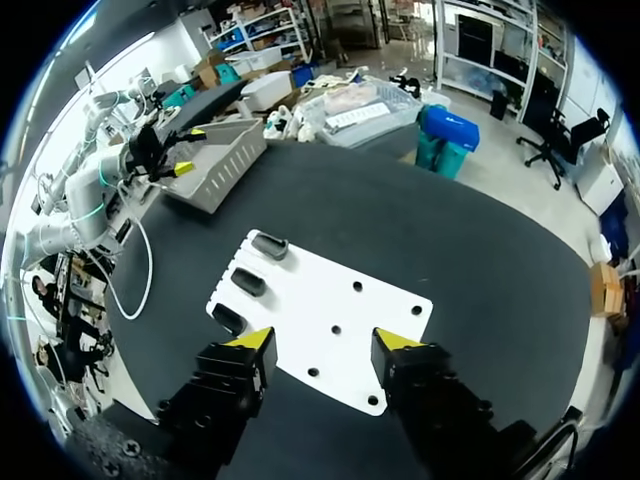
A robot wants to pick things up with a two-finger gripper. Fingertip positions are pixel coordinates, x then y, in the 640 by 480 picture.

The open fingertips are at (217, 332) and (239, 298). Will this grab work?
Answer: Yes

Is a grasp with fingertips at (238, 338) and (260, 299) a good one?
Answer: No

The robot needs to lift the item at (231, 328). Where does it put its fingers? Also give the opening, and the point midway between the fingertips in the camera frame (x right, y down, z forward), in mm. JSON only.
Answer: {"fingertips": [[224, 333], [241, 305]], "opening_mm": 50, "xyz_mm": [-130, 98, 270]}

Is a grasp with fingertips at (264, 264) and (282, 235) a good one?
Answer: Yes

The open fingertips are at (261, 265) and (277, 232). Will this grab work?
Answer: Yes

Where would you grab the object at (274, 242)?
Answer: [[266, 264], [283, 235]]

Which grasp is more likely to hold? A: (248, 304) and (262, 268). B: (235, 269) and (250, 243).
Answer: A

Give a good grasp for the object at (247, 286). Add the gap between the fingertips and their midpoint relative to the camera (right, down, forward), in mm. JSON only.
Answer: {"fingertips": [[244, 299], [261, 270]], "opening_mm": 48, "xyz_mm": [-102, 48, 287]}

